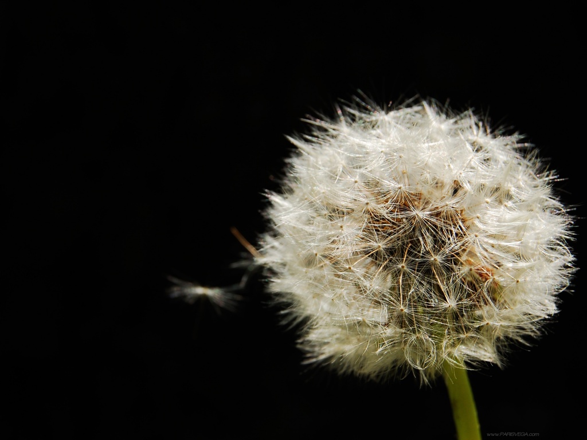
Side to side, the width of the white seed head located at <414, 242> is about 1.7 inches.
